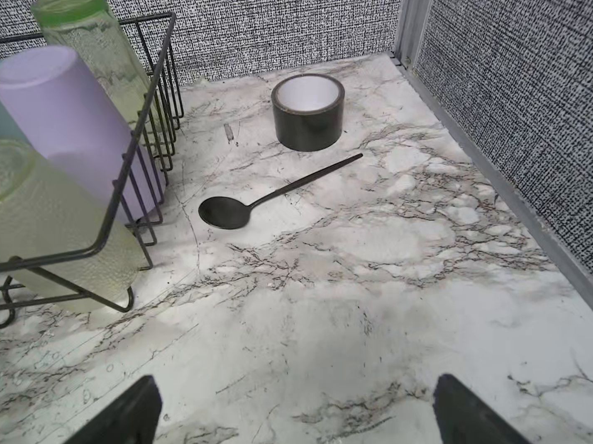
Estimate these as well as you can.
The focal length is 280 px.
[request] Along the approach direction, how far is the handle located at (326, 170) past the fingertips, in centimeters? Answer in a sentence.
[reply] Along the gripper's pointing direction, the handle located at (326, 170) lies ahead of the fingertips by 27.2 centimeters.
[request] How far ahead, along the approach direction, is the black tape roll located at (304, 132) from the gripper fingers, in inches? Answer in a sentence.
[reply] Looking down the gripper's axis, the fingertips are behind the black tape roll located at (304, 132) by 11.7 inches.
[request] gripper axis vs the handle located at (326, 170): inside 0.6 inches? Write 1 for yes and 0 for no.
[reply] 0
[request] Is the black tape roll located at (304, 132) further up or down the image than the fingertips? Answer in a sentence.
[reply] The black tape roll located at (304, 132) is further up in the image.
